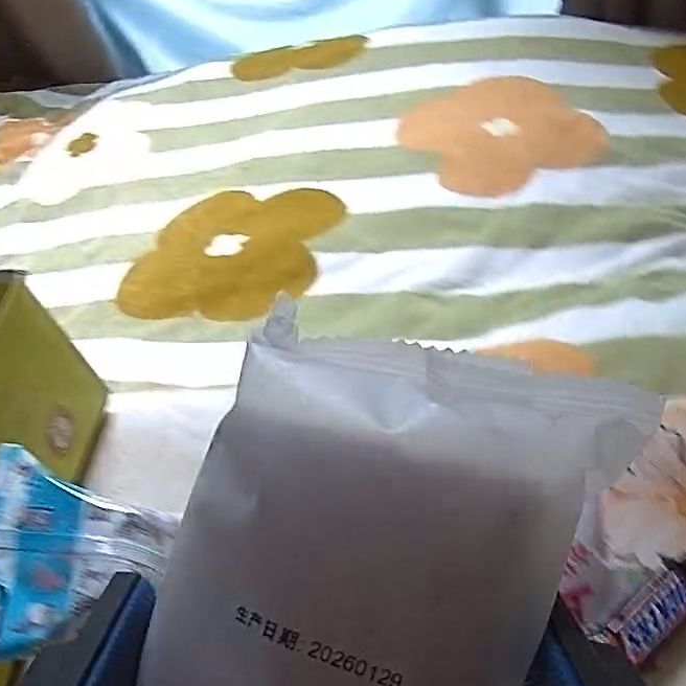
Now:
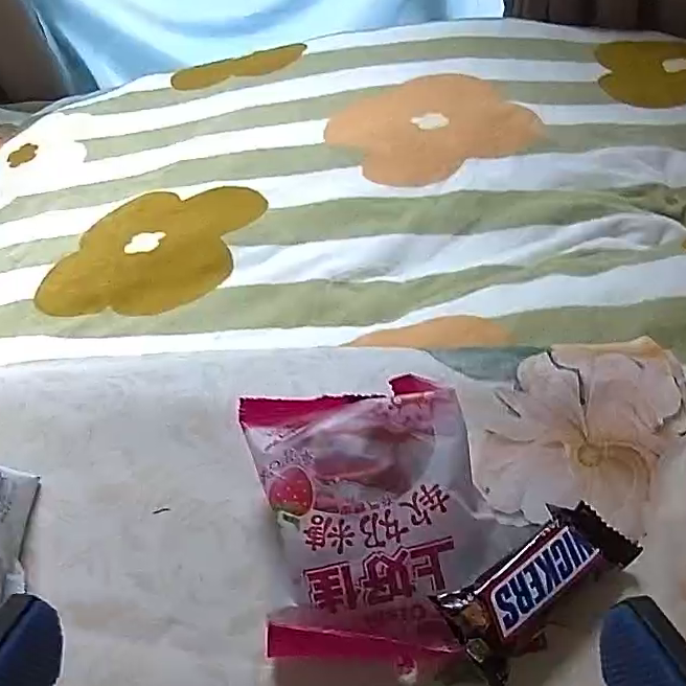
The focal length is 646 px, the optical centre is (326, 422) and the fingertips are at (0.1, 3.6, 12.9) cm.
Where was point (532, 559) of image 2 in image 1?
[650, 601]
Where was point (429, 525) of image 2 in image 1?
[575, 575]
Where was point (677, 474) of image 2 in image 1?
out of view
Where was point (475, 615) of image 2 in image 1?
[615, 648]
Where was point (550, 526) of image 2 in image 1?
[661, 572]
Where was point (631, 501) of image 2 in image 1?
out of view
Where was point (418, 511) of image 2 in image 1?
[567, 564]
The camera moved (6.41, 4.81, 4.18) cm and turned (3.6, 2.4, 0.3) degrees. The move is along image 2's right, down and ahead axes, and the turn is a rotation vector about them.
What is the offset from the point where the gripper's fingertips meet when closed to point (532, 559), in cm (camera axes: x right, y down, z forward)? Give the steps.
In image 1: (650, 601)
Lens distortion: too large to triangulate
Depth ≈ 21.4 cm
Right of the camera ≈ 7.2 cm
Down from the camera ≈ 4.8 cm
From the fingertips = (right, down, depth) - fingertips = (7.2, 4.8, 21.4) - (0.1, 3.6, 12.9) = (7.1, 1.2, 8.5) cm
If I closed now, would that point be between the fingertips? no
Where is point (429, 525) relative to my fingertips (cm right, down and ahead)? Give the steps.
In image 1: (575, 575)
Lens distortion: too large to triangulate
Depth ≈ 23.0 cm
Right of the camera = (x - centre x) × depth / focal length = (429 - 326) × 23.0 / 646 = 3.7 cm
Down from the camera = (y - centre y) × depth / focal length = (525 - 422) × 23.0 / 646 = 3.7 cm
From the fingertips = (right, down, depth) - fingertips = (3.7, 3.7, 23.0) - (0.1, 3.6, 12.9) = (3.6, 0.1, 10.1) cm
If I closed now, would that point be between the fingertips? no
